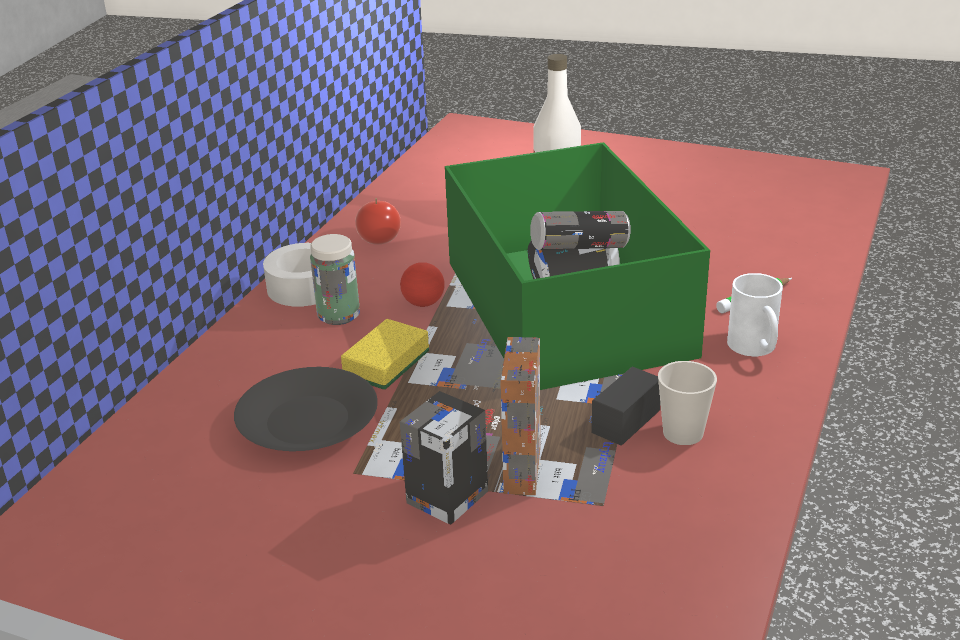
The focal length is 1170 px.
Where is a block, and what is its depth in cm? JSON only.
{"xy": [625, 406], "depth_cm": 144.5}
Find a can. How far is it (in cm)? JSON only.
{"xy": [580, 230], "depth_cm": 162.8}
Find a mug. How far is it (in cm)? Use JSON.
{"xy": [754, 314], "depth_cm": 159.0}
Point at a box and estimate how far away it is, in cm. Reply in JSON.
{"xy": [444, 456], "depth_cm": 129.8}
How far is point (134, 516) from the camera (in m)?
1.38
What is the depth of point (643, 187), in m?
1.71
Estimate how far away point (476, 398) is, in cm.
156.0
